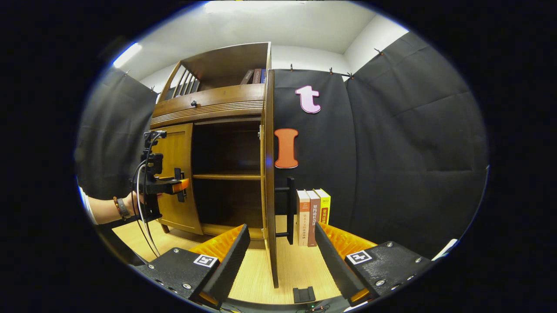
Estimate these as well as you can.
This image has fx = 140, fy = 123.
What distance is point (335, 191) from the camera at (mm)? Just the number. 1010
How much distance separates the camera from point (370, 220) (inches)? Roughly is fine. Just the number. 32
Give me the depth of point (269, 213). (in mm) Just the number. 179
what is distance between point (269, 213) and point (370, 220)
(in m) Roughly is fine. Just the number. 1.05
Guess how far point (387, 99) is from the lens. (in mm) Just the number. 690
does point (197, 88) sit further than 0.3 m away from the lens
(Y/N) Y
